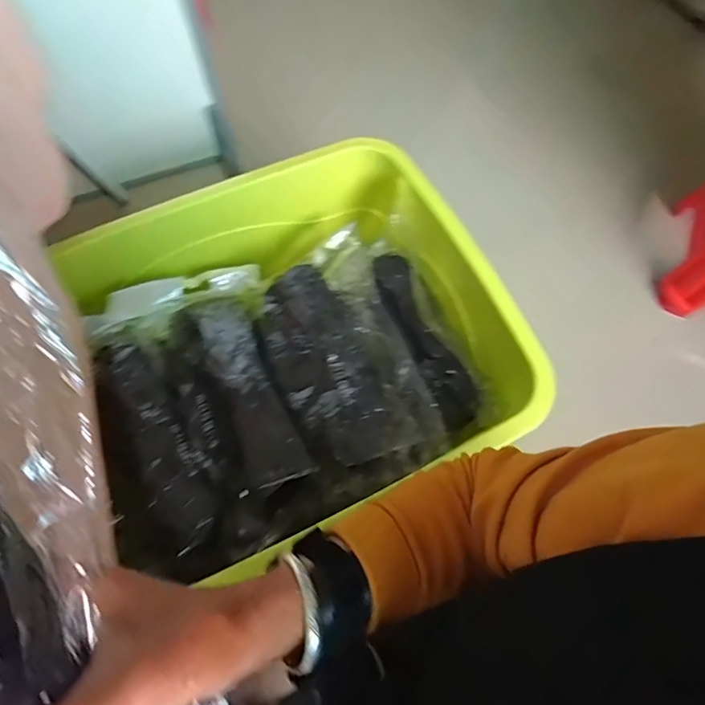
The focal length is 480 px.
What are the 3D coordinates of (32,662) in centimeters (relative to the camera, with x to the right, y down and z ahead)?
(-10.9, 10.6, 16.2)

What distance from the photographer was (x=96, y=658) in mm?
189

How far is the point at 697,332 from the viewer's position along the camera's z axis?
4.437 ft

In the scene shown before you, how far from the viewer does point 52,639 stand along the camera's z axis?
0.174 m

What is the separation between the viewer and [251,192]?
870 millimetres

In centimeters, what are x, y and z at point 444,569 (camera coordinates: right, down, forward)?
(5.8, 13.8, 30.1)

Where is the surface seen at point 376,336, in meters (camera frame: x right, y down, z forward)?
(0.038, -0.025, 0.733)

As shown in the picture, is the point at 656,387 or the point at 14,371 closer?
the point at 14,371

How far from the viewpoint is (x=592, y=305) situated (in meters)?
1.724

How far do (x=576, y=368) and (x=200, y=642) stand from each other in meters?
1.843

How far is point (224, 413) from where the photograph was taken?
657 mm

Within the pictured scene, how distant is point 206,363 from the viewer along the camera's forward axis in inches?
27.09

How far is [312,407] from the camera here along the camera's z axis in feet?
2.158

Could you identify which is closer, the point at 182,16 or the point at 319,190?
the point at 319,190

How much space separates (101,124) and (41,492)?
1.133m

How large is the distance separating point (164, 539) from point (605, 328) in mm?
1604

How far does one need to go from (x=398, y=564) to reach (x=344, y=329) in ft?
1.514

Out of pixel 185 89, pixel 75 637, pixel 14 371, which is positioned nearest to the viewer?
pixel 75 637

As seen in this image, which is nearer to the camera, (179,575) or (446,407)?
(179,575)

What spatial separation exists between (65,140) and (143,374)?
2.328ft

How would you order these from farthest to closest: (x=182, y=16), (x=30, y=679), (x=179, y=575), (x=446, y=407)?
1. (x=182, y=16)
2. (x=446, y=407)
3. (x=179, y=575)
4. (x=30, y=679)

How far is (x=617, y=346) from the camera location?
1679 millimetres

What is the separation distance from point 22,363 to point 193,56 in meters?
1.077
